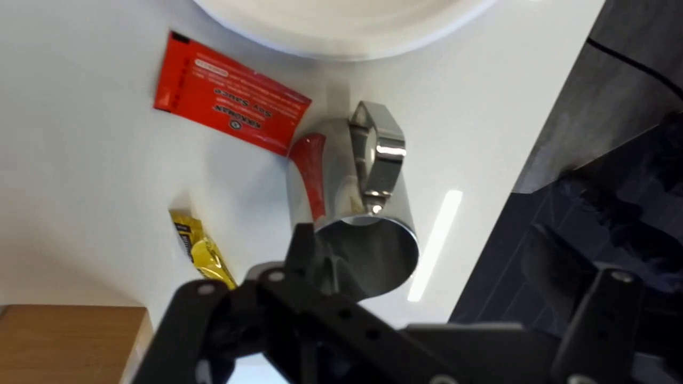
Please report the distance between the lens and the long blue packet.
This image doesn't seem to have a long blue packet in it.
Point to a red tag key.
I can't spot any red tag key.
Is the red packet nearer to the point the photo was taken from than the spot at pixel <102, 203>? Reply YES or NO.
YES
